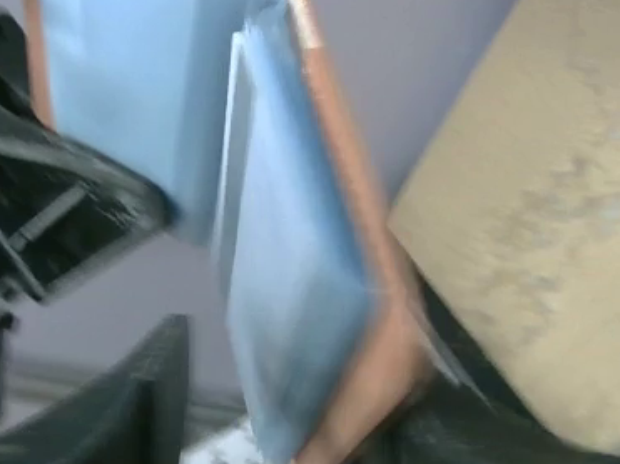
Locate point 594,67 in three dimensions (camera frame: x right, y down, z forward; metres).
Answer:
(0.229, -0.133, 0.545)

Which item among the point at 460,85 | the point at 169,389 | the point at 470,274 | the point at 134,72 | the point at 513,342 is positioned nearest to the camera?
the point at 169,389

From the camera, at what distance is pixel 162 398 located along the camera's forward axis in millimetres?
122

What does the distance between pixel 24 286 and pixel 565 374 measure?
39.6 cm

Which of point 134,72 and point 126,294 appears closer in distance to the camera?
point 134,72

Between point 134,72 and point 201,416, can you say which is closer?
point 134,72

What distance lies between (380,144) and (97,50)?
0.563 meters

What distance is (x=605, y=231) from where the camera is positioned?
0.494 metres

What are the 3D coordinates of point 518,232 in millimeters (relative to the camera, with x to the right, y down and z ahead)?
(176, 1, 565)

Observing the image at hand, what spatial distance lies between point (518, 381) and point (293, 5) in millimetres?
465

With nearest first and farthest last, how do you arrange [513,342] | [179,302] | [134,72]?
1. [134,72]
2. [513,342]
3. [179,302]

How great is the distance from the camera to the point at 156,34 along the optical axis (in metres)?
0.149

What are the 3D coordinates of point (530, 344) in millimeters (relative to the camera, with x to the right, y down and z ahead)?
(173, 89, 523)

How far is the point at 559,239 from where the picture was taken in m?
0.528

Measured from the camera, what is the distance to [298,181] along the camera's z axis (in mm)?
101

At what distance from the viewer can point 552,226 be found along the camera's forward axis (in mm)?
536

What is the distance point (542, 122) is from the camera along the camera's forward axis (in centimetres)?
57.5

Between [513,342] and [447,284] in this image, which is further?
[447,284]

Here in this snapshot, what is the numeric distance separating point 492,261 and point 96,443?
0.536 meters

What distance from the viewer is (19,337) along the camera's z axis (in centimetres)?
71.3

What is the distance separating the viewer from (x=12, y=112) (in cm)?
22.1

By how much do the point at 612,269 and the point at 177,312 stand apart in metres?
0.472

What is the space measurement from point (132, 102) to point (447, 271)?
493 mm
